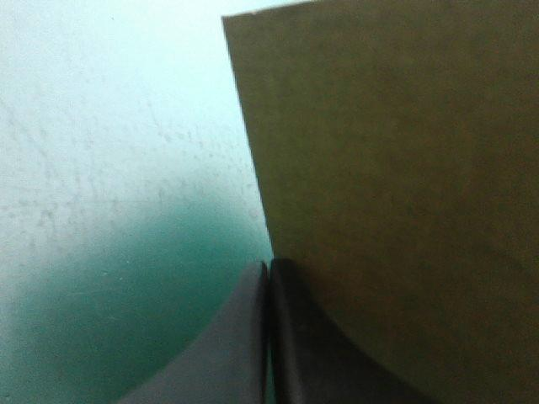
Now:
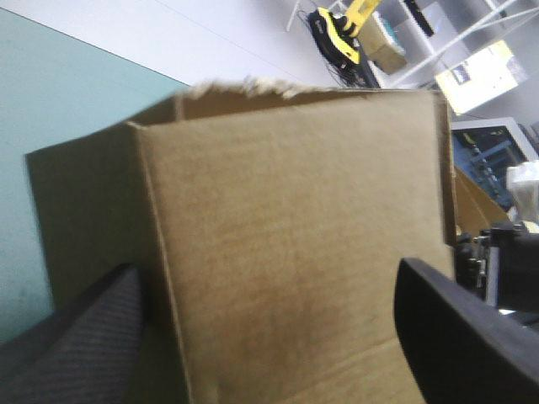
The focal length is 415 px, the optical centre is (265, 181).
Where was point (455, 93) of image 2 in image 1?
out of view
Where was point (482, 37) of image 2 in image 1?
out of view
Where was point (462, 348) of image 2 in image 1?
on the gripper
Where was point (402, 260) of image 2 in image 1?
on the gripper
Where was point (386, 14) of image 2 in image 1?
out of view
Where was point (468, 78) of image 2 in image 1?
out of view
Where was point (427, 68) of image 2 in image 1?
out of view
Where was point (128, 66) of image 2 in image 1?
out of view
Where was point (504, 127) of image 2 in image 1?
out of view
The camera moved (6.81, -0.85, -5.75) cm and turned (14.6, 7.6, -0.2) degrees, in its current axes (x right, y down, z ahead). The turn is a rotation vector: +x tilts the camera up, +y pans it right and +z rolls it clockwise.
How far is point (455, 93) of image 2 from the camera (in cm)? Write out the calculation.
Same point in image 1: out of view, so can't triangulate
Depth by eye ~ 268.4 cm
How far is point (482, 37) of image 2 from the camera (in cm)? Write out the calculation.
Same point in image 1: out of view, so can't triangulate
Depth by eye ~ 286.6 cm
